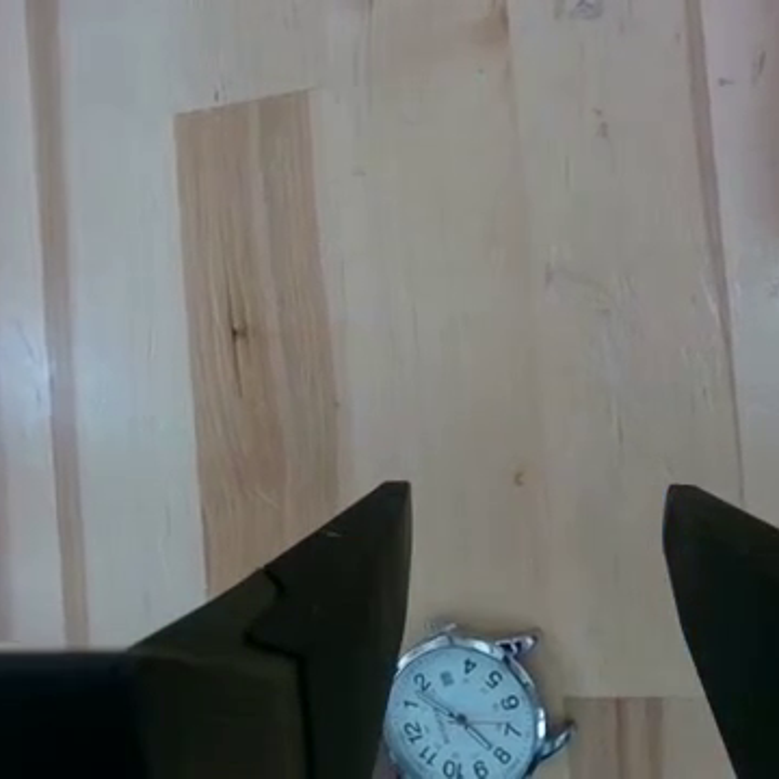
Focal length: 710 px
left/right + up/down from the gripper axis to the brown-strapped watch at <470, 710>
left by 1.2 centimetres, down by 6.7 centimetres
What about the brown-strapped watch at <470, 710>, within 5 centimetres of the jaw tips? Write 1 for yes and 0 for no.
0
